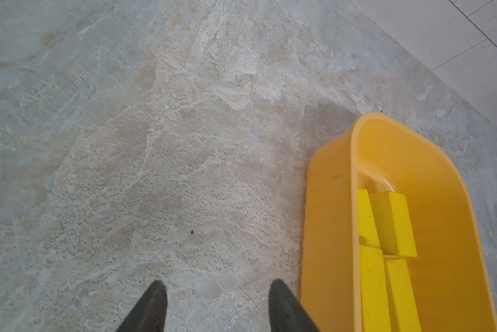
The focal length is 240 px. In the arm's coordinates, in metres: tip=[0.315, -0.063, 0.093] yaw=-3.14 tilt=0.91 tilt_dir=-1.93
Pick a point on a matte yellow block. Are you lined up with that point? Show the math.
Matte yellow block: at (366, 218)
Spot straight below the gripper: (171, 271)
Gap right in the image: about 0.184 m
Gap up in the image: about 0.039 m
Image right, in the arm's axes = (cos(yaw), sin(yaw)) = (cos(-3.14), sin(-3.14)) = (-1.000, -0.002)
Image up, in the arm's axes = (-sin(yaw), cos(yaw)) = (0.002, -1.000)
Move = gap right * image right + gap up * image up = 0.184 * (-1.000, -0.002) + 0.039 * (0.002, -1.000) = (-0.184, -0.039) m
Goal = tip + move = (0.315, -0.063) + (-0.184, -0.039) = (0.131, -0.102) m
Distance to move = sqrt((-0.184)^2 + (-0.039)^2) = 0.188 m
Lined up (within 0.02 m)? 0.188 >= 0.02, so no
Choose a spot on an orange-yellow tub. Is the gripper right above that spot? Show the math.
Orange-yellow tub: at (380, 158)
Spot straight below the gripper: (171, 271)
Gap right in the image: about 0.216 m
Gap up in the image: about 0.099 m
Image right, in the arm's axes = (cos(yaw), sin(yaw)) = (cos(-3.14), sin(-3.14)) = (-1.000, -0.002)
Image up, in the arm's axes = (-sin(yaw), cos(yaw)) = (0.002, -1.000)
Move = gap right * image right + gap up * image up = 0.216 * (-1.000, -0.002) + 0.099 * (0.002, -1.000) = (-0.216, -0.099) m
Goal = tip + move = (0.315, -0.063) + (-0.216, -0.099) = (0.099, -0.162) m
Distance to move = sqrt((-0.216)^2 + (-0.099)^2) = 0.238 m
Lined up (within 0.02 m)? 0.238 >= 0.02, so no
